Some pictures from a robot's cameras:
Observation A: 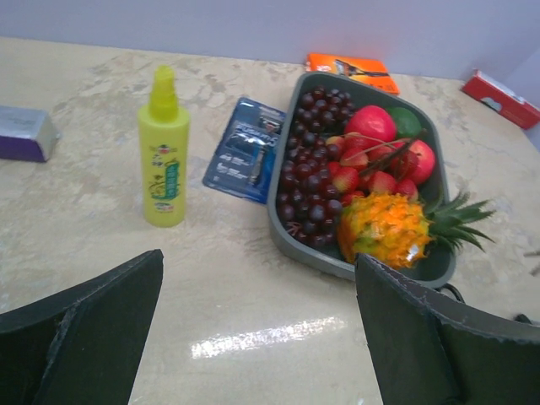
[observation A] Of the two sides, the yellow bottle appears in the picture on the left.
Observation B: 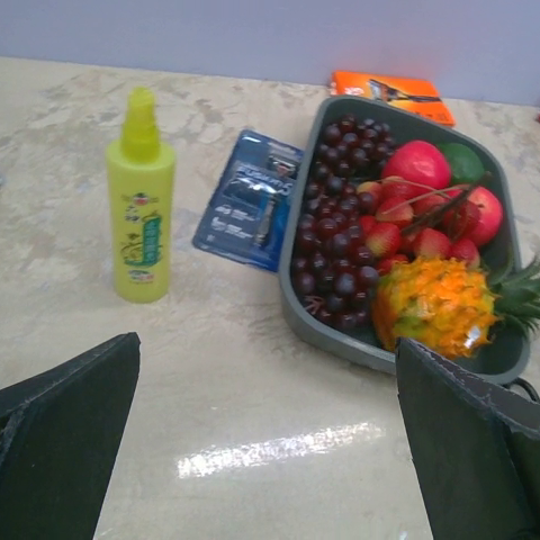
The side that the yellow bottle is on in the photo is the left.
